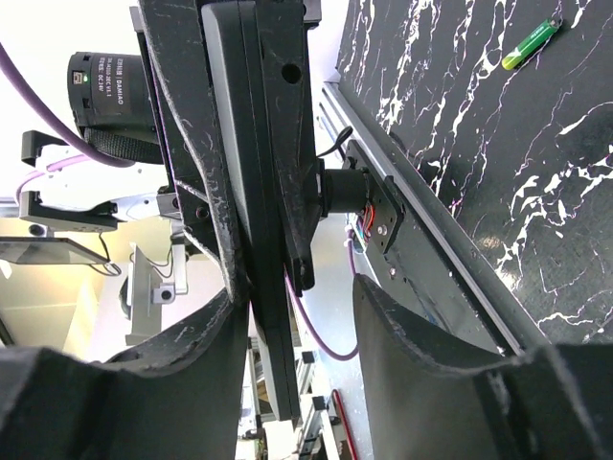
Query: distance from the green-and-yellow battery near x=533, y=45 to pixel x=502, y=348 in meters? Digits only.
Result: 0.233
Query: Please tell me the depth of the green-and-yellow battery near x=533, y=45 as seen from the camera. Report lengths in meters. Digits only.
Result: 0.264
Query: quick q: the remote control near x=254, y=144 under 0.039 m from the cam? Answer yes or no.
Result: no
